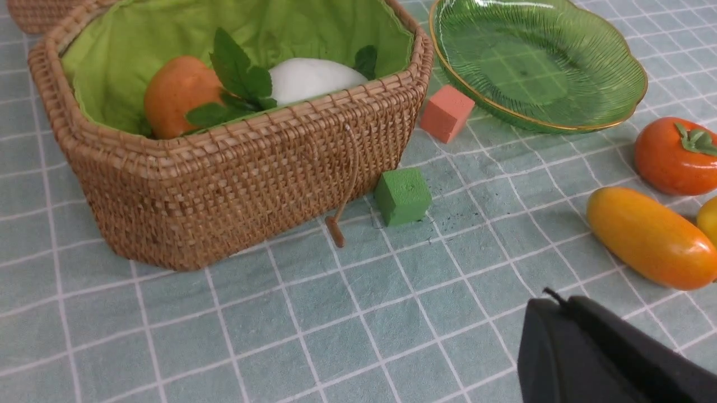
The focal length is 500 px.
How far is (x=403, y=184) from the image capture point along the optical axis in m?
0.422

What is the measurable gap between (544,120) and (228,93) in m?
0.358

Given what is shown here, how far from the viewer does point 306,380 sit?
353mm

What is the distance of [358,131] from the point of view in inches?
14.10

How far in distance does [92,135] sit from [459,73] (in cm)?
40.8

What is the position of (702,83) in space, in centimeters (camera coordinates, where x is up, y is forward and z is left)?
(16.8, 68.3, -45.9)

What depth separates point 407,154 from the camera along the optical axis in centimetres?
48.9

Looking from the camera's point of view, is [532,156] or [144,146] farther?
[532,156]

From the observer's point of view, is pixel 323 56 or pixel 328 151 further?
pixel 323 56

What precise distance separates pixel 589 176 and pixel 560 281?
0.142 metres

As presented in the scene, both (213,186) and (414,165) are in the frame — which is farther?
(414,165)

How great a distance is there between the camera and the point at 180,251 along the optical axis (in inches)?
13.93

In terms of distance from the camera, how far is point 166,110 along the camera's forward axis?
0.340 meters

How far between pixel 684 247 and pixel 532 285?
4.89 inches

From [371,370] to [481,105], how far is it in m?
0.308

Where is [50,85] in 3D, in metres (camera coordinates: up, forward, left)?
(0.073, 0.304, 0.187)

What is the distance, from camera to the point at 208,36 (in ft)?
1.366

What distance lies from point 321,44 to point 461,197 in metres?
0.193

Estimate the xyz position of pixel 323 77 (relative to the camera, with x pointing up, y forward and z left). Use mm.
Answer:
(95, 368, 28)

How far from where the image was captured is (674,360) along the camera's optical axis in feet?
0.288

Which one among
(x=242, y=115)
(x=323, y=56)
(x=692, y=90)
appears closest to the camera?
(x=242, y=115)

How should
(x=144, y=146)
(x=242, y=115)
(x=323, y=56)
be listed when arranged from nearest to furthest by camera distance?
(x=144, y=146) < (x=242, y=115) < (x=323, y=56)

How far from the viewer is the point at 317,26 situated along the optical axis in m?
0.459
